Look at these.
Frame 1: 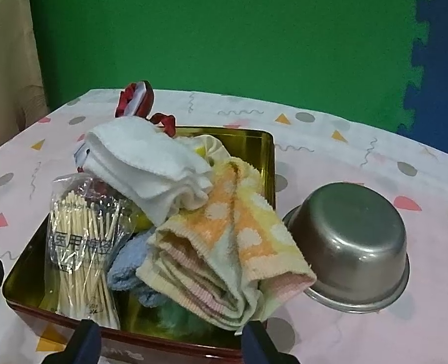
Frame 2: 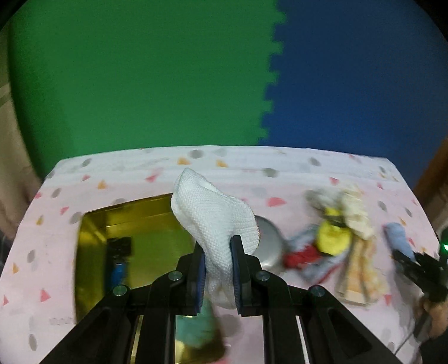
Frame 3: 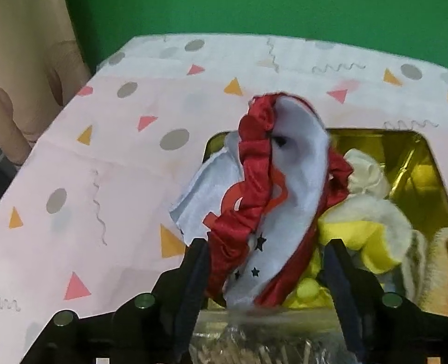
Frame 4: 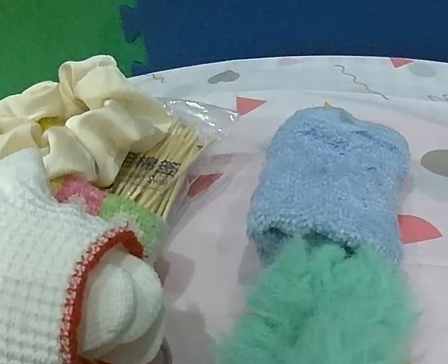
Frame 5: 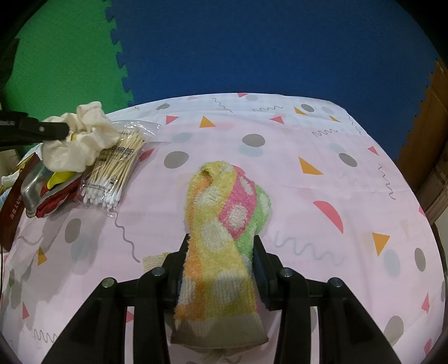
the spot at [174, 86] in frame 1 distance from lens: 55.8 centimetres.
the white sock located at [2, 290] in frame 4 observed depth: 9.6 centimetres.
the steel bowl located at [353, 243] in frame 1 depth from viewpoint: 20.4 centimetres.
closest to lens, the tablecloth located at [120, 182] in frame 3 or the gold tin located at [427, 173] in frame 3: The gold tin.
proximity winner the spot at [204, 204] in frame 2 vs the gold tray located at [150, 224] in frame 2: The spot at [204, 204] in frame 2.
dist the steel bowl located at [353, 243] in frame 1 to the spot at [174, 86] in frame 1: 45.8 centimetres.
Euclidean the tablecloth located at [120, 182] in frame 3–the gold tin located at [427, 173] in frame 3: 27.2 centimetres.
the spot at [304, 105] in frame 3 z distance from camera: 12.1 centimetres.
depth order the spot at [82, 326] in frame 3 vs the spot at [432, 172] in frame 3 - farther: The spot at [432, 172] in frame 3.
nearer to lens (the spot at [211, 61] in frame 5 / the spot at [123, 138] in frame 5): The spot at [123, 138] in frame 5.
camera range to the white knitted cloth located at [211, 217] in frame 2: 11.5 centimetres.
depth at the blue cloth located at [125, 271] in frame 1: 17.1 centimetres.
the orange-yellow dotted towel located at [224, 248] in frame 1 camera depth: 15.7 centimetres.
